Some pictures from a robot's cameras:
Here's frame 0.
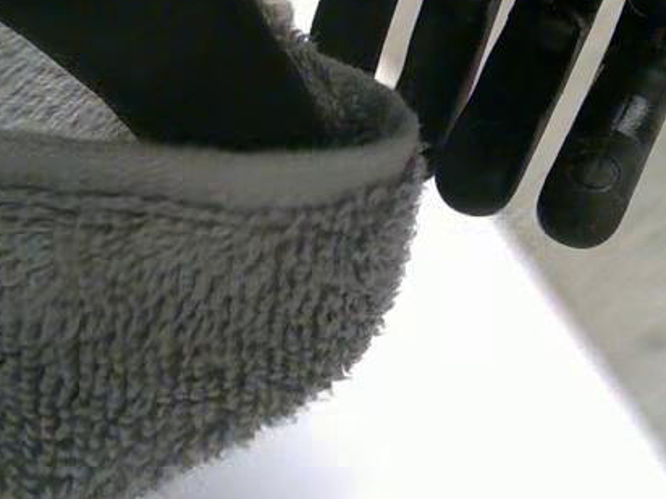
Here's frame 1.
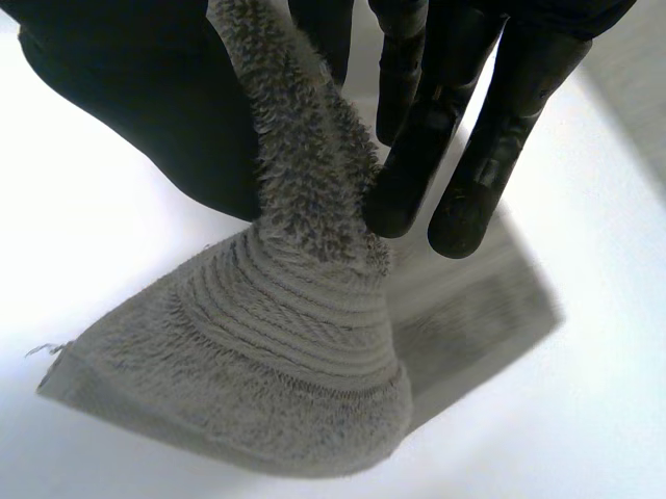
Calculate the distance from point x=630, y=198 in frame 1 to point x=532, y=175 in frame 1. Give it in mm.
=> 180
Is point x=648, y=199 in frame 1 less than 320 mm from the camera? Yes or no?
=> No
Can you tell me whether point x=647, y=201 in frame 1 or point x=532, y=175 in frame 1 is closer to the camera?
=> point x=532, y=175 in frame 1
